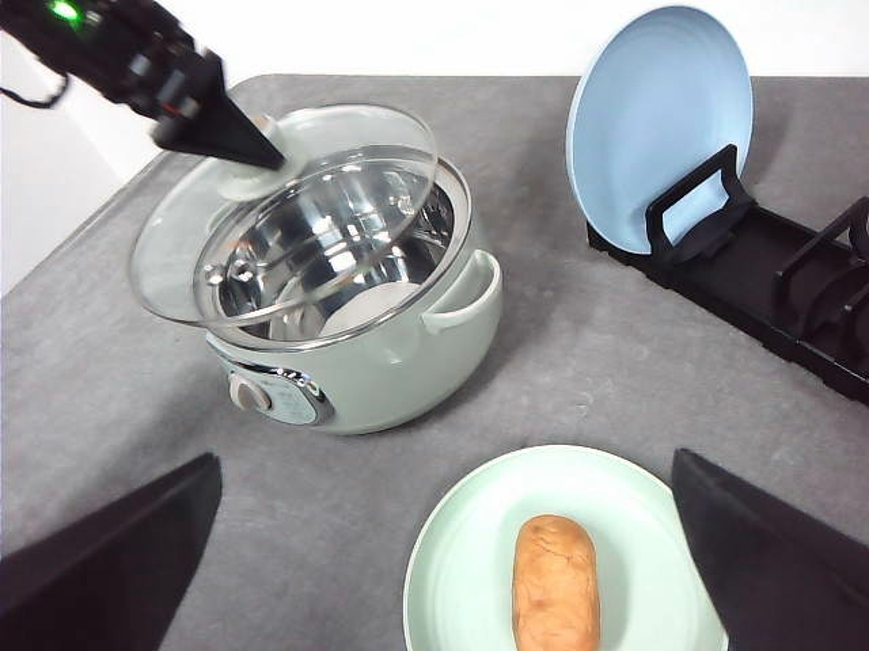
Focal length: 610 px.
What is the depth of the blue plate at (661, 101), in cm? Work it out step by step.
Actual size ≈ 19.4 cm
Edges: (575, 194), (738, 48)
Apparent size = √((738 − 575)² + (194 − 48)²) = 219 px
Distance from the camera = focal length × actual size ÷ apparent size = 610 × 19.4 ÷ 219 = 54.0 cm
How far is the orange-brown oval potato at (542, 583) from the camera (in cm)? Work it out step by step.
Actual size ≈ 4.8 cm
Edges: (513, 583), (596, 583)
Apparent size = 596 − 513 = 83 px
Distance from the camera = focal length × actual size ÷ apparent size = 610 × 4.8 ÷ 83 = 35.3 cm
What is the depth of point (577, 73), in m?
0.812
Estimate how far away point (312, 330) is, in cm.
57.5
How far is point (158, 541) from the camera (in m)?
0.089
